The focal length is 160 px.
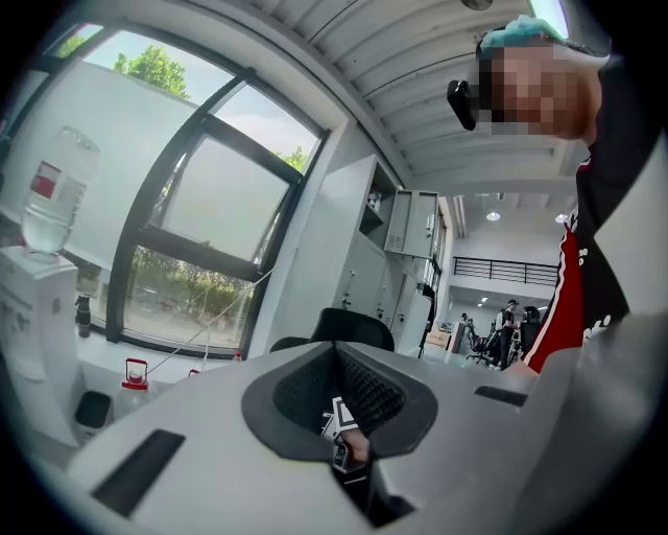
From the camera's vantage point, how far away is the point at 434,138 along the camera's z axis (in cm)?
133.1

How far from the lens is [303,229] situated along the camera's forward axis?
0.984 m

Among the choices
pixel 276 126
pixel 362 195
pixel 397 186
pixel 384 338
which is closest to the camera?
pixel 384 338

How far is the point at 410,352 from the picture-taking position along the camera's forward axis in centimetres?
134.0

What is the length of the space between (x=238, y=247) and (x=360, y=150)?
4.639 feet

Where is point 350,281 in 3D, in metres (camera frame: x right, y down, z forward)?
(0.063, 0.070, 0.672)

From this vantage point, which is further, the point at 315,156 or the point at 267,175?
the point at 315,156

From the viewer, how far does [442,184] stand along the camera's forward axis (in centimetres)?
169.1

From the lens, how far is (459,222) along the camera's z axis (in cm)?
494.2

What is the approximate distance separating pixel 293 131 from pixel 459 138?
5.777ft

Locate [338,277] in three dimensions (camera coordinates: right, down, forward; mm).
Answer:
(12, 49, 632)

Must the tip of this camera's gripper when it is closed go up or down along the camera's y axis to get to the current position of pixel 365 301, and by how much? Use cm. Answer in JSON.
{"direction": "down", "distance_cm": 12.7}

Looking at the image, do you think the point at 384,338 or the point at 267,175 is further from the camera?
the point at 267,175

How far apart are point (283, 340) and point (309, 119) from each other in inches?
74.56

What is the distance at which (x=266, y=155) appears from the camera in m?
1.026

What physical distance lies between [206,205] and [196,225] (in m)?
0.156

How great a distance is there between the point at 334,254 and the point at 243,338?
1.009 metres

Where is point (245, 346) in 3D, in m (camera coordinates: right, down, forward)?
(-0.683, 0.618, 1.033)

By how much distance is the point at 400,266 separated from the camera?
1022 millimetres

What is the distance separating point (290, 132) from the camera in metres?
1.194

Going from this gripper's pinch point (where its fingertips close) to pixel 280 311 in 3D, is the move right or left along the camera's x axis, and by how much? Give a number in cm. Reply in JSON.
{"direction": "left", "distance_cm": 32.7}

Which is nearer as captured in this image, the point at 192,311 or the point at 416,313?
the point at 192,311

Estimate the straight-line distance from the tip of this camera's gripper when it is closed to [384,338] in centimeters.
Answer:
60.5

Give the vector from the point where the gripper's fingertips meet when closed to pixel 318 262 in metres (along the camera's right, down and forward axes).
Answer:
(-0.088, -0.065, 0.645)

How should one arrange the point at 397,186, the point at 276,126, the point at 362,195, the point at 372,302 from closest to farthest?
the point at 362,195
the point at 372,302
the point at 397,186
the point at 276,126

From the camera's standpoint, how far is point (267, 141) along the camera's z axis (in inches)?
42.37

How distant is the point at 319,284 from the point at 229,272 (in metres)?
0.709
